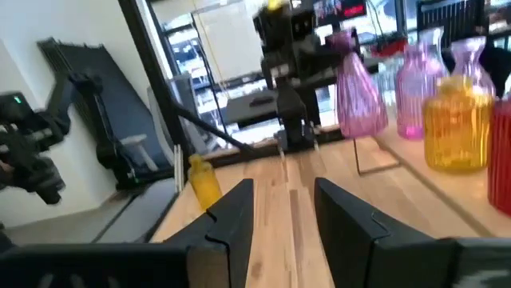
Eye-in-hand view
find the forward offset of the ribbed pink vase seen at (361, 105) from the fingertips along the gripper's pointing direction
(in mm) ~260 mm.
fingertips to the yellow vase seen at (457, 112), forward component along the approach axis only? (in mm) ~152 mm.
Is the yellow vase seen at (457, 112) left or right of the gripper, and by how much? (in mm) 182 mm right.
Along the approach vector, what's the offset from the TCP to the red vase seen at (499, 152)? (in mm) ~96 mm.
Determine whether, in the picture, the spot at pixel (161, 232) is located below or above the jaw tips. Below.
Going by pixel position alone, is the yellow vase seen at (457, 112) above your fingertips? Yes.
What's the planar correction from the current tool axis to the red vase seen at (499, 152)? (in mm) 181 mm right; 23 mm down.
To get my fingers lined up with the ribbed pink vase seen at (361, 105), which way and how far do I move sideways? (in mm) 128 mm right.
